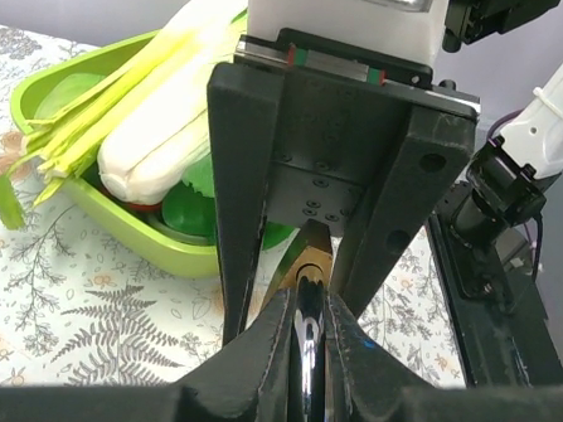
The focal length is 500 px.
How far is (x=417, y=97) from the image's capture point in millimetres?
146

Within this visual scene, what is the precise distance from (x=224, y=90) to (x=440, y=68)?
713mm

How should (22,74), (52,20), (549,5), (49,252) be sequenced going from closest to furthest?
(549,5)
(49,252)
(22,74)
(52,20)

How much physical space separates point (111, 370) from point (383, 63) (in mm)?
350

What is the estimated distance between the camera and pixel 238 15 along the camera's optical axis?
51.4 cm

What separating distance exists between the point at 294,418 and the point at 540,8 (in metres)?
0.227

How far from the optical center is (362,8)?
0.136m

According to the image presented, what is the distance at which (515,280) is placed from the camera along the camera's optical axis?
23.17 inches

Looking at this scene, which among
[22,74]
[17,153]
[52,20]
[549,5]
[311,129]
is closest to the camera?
[311,129]

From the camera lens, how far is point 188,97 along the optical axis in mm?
426

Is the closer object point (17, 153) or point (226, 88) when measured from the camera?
point (226, 88)

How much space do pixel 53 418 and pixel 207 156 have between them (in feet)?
1.285

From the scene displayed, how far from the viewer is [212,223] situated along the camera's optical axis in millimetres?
427

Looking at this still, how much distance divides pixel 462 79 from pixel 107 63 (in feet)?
1.767

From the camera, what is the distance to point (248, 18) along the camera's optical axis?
151 mm

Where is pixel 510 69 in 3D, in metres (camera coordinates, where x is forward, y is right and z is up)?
(0.777, 0.367, 0.226)

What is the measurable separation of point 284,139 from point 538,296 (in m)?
0.533

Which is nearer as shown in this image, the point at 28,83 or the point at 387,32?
the point at 387,32

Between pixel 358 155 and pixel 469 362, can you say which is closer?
pixel 358 155

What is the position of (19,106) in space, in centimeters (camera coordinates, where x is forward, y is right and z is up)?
(46.1, -23.4, 9.3)

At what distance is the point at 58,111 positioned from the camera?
42.8 centimetres

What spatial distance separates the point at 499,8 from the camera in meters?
0.222

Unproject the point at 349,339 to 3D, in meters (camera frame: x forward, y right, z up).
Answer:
(0.099, 0.014, -0.026)
